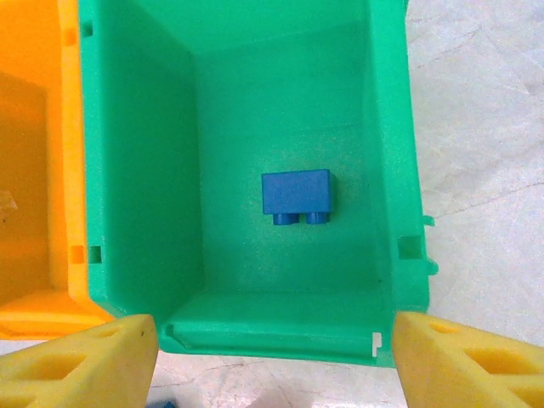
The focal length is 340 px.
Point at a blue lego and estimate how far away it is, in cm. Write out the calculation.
Location: (291, 193)
Endpoints: (263, 198), (331, 196)
Size in the image = √((331 - 263)² + (198 - 196)²) = 68 px
Physical size ≈ 3.1 cm
Distance = focal length · physical size / size in the image = 340 · 3.1 / 68 = 15.5 cm
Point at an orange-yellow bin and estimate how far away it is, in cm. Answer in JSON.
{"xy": [46, 303], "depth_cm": 19.5}
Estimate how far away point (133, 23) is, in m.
0.15
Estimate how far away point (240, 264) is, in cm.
19.2
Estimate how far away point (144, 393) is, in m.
0.09
